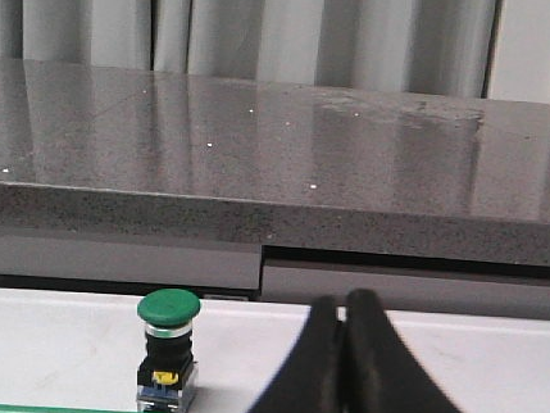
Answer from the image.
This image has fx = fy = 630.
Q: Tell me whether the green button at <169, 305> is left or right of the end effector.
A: Left
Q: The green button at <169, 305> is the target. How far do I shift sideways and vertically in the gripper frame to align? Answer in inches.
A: 4.4 in left; 5.9 in down
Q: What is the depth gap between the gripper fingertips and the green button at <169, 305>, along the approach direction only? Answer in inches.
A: Approx. 9.6 in
